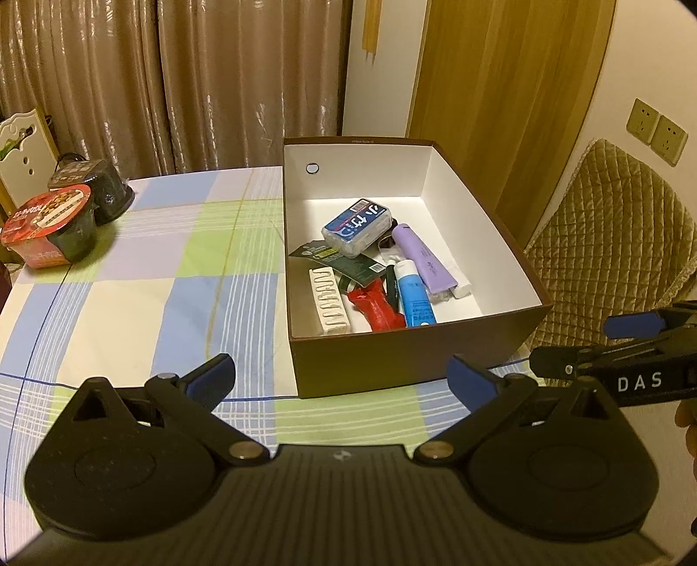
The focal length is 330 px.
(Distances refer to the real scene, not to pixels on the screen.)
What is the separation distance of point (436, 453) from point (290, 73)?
1458 millimetres

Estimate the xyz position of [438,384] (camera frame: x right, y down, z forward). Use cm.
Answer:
(10.5, 11.6, 33.0)

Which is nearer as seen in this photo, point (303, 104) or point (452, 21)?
point (452, 21)

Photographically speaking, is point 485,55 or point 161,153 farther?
point 161,153

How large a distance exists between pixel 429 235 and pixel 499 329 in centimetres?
25.6

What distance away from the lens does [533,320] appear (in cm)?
27.2

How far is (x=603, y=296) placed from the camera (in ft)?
1.822

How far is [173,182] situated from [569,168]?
99.1 cm

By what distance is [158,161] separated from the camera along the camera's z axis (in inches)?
52.09

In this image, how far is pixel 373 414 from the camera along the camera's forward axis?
0.304 metres

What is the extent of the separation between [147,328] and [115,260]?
158 mm

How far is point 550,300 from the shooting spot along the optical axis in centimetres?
26.6

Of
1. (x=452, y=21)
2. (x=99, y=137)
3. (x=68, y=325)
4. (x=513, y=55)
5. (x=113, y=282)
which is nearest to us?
(x=68, y=325)

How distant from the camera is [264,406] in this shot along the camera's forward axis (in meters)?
0.301

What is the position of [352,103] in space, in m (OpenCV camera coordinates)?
(0.040, -0.674, 1.130)

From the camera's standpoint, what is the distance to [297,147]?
45.6cm

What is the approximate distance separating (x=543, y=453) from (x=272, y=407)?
0.951 feet

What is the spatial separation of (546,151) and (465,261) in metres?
0.543

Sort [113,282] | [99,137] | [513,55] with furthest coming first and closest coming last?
[99,137] → [513,55] → [113,282]

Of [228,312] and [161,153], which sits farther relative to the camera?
[161,153]

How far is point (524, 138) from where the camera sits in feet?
2.145

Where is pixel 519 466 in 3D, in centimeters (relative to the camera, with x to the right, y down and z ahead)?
(3.5, 3.7, 4.9)

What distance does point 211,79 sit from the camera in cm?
113.5
